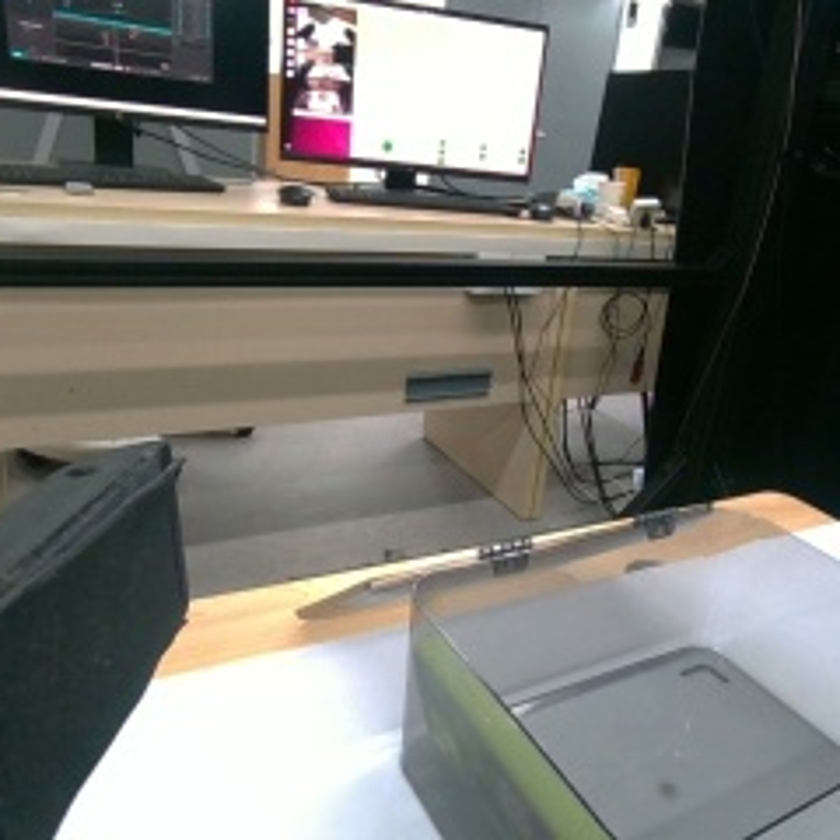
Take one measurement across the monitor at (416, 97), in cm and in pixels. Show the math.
Physical size: about 58.4 cm
Edge pixels: (286, 82), (536, 111)
Apparent size = sqrt((536 - 286)^2 + (111 - 82)^2) = 252 px
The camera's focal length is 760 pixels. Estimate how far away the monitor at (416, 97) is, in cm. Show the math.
Distance from the camera = focal length * physical size / apparent size = 760 * 58.4 / 252 = 176.1 cm
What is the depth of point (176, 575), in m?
0.089
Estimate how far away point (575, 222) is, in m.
1.761
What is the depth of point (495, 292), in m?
1.618
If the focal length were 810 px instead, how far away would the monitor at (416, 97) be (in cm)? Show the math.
Distance from the camera = focal length * physical size / apparent size = 810 * 58.4 / 252 = 187.7 cm
